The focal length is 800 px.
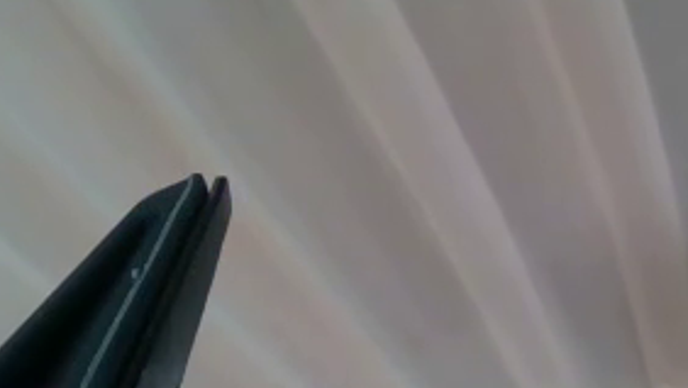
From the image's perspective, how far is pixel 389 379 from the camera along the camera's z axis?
111.1 centimetres

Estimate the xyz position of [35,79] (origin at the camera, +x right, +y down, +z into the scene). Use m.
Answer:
(-0.285, -0.107, 0.797)

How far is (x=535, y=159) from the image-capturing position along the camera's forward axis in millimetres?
808

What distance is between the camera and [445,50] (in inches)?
28.33

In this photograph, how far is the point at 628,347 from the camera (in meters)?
1.034

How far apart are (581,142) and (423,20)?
219 millimetres

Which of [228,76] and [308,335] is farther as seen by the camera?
[308,335]

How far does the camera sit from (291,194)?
0.868 m

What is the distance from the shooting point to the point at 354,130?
815mm

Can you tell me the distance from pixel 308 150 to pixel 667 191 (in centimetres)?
38.5

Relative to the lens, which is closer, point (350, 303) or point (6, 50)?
point (6, 50)

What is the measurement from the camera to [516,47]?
72.2 cm

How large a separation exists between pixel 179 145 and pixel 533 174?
0.362m

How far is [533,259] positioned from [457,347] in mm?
217

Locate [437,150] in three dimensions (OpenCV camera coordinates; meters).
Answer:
(0.096, -0.045, 0.808)

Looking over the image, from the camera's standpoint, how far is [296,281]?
97.1 centimetres

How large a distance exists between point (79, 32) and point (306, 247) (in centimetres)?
32.5

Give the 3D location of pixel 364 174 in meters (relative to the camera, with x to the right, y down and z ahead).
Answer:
(0.024, -0.021, 0.853)

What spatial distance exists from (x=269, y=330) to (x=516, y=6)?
55.4 centimetres

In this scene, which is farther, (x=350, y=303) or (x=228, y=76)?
(x=350, y=303)

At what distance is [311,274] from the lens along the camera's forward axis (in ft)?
3.140
